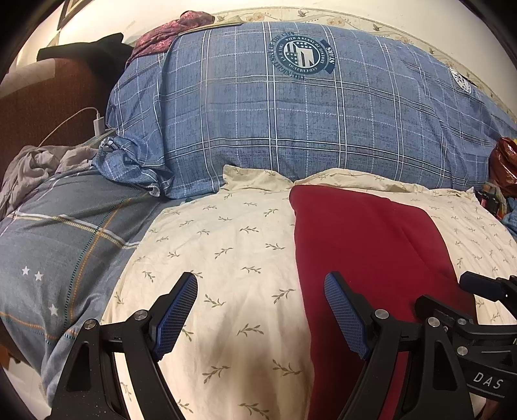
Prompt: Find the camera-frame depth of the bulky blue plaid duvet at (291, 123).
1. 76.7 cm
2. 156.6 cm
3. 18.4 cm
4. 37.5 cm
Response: 4

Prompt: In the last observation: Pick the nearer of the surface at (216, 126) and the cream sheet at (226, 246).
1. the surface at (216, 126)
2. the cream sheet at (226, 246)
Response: 2

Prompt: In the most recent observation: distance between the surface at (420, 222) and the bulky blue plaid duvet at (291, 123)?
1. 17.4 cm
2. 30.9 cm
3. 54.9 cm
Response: 2

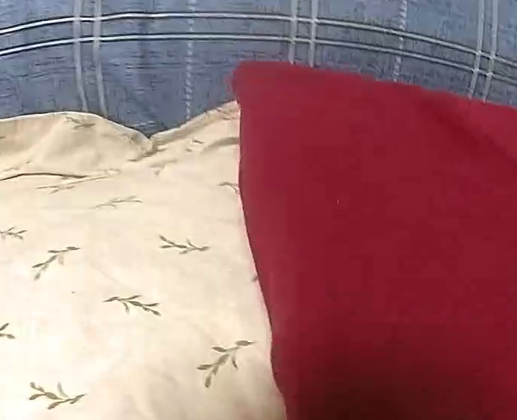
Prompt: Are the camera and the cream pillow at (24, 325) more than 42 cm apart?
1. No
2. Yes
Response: 1

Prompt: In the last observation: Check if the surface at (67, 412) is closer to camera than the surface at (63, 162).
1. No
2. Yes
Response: 2

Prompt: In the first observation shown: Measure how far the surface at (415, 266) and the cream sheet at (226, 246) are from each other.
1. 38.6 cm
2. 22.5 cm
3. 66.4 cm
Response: 2

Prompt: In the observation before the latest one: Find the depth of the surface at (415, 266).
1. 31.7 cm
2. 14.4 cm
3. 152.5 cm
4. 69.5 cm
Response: 2

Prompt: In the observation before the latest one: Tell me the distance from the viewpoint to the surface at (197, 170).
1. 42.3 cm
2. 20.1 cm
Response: 1

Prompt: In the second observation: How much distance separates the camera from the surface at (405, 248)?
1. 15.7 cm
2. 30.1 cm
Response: 1

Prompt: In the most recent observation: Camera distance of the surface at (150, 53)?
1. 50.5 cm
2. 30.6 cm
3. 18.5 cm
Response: 2

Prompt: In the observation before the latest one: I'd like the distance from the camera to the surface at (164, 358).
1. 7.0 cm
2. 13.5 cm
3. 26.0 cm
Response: 2

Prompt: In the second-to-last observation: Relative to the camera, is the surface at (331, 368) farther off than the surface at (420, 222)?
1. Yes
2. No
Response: 2

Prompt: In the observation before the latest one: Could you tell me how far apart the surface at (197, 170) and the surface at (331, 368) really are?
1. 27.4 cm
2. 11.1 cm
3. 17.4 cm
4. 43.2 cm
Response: 4

